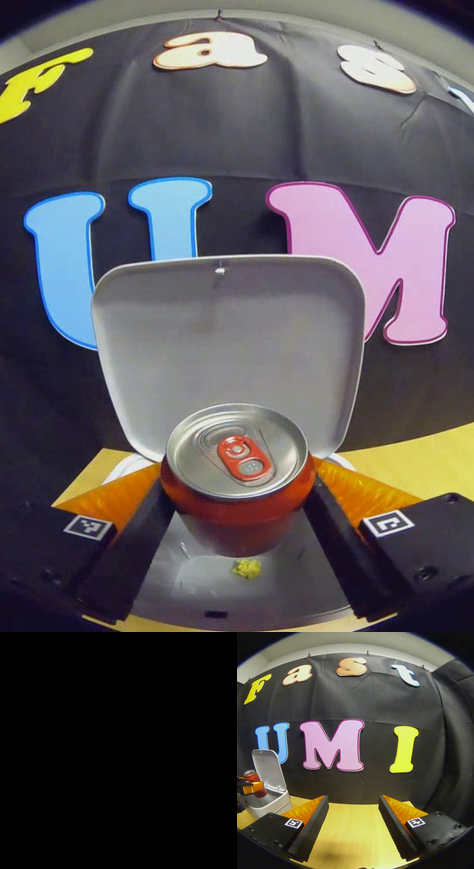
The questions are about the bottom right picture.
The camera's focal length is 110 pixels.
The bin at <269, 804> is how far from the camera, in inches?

7.9 inches

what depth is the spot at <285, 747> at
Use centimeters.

54.1 centimeters

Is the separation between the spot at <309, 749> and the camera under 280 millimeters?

No

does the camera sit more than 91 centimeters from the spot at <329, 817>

No

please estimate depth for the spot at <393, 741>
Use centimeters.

54.1 centimeters

